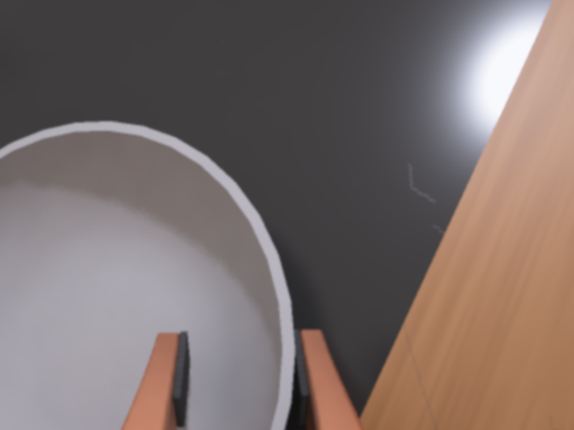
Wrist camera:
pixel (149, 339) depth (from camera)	16.1 centimeters
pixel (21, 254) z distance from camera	17.3 centimeters
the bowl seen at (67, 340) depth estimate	16.7 centimeters
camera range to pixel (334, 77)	18.1 centimeters
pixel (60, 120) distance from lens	20.1 centimeters
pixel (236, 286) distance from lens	15.2 centimeters
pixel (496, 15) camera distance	17.6 centimeters
